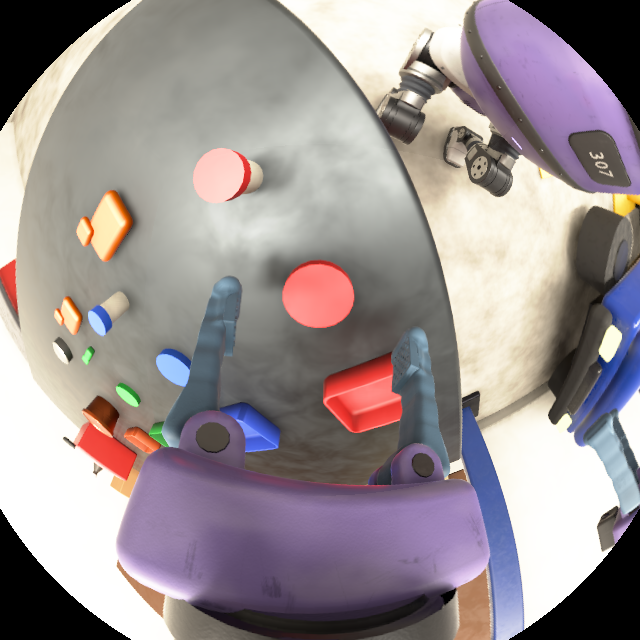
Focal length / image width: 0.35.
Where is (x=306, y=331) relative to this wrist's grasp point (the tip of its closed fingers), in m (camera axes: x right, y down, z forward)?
(-0.014, 0.009, 0.054)

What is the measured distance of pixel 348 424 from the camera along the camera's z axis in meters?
0.226

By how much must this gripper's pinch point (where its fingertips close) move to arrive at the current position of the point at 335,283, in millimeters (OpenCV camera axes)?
(9, -26, 19)

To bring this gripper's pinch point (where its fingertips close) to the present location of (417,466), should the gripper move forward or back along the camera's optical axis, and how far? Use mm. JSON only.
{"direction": "back", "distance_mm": 81}

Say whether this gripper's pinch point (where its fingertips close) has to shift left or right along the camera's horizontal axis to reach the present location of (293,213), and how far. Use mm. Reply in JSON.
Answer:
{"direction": "left", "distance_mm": 20}

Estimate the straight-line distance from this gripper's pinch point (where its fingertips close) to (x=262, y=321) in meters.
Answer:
0.071

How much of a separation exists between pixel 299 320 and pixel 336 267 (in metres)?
0.050

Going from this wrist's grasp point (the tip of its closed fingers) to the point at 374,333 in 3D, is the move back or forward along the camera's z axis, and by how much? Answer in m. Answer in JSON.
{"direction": "forward", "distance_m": 0.054}

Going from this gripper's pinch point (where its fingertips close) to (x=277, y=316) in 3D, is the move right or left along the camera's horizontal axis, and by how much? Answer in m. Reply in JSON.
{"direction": "left", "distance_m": 0.037}

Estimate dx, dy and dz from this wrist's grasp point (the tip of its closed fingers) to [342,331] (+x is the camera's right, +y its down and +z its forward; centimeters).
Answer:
(1.7, 0.9, 5.4)

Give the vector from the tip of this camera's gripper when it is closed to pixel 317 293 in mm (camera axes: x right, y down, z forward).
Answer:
(-4, -19, 23)

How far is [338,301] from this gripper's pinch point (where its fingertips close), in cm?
3.2

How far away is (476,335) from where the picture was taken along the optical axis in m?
1.213

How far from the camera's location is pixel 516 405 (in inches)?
65.45

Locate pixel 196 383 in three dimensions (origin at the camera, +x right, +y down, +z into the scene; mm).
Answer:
(-40, 21, 63)

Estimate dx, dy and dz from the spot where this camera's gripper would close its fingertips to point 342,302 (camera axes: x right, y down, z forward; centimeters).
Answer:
(1.4, -1.3, 2.7)

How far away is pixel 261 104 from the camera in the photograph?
93 millimetres

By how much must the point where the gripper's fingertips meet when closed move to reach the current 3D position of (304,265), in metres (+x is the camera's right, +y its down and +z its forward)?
(-0.013, -0.038, 0.015)

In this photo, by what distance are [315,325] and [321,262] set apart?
5.0cm

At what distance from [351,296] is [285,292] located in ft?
0.156
